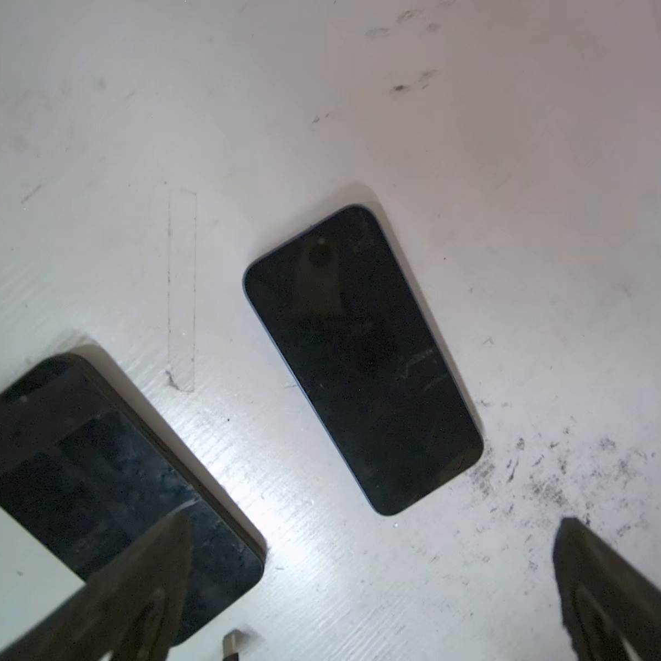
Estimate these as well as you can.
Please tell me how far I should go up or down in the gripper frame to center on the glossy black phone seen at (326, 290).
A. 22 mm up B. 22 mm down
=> A. 22 mm up
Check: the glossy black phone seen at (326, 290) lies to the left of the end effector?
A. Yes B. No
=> A. Yes
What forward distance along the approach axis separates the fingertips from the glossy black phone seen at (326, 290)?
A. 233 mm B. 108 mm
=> B. 108 mm
